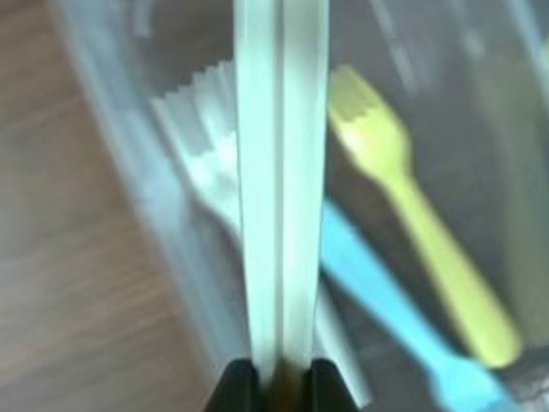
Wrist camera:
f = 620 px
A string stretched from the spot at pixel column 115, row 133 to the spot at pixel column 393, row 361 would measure 16.6 cm.
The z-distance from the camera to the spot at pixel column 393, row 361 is 29.6 cm.
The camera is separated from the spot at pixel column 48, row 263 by 28.0 cm.
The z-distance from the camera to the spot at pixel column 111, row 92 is 27.5 cm.
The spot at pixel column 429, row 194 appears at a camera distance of 29.1 cm.
